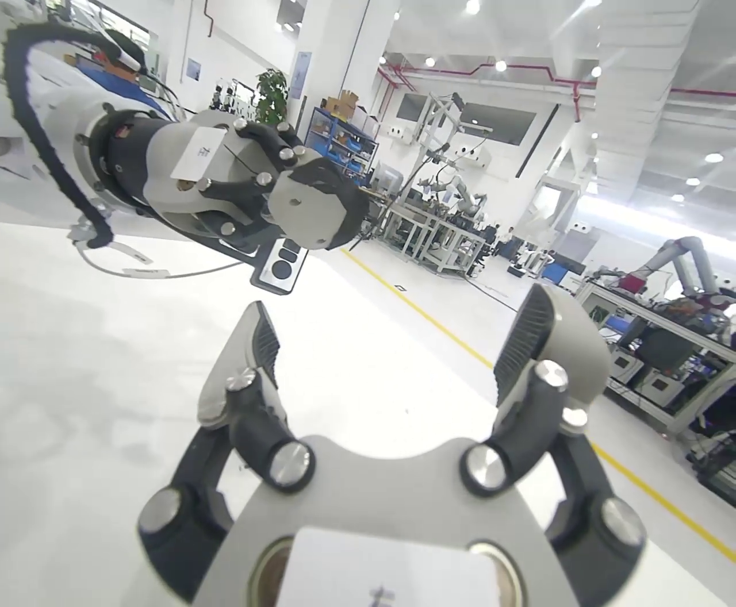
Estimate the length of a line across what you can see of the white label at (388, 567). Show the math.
True span ≈ 3.6 cm
Endpoints: (286, 567), (496, 567)
Span in pixels = 496 - 286 = 210 px
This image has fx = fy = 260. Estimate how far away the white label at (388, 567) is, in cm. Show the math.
Depth = focal length × true span / span in pixels = 260 × 3.6 / 210 = 4.5 cm
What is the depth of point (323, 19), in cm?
401.7
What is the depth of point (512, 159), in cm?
583.4
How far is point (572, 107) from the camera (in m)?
5.401
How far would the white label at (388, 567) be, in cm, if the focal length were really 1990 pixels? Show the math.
Depth = focal length × true span / span in pixels = 1990 × 3.6 / 210 = 34.1 cm
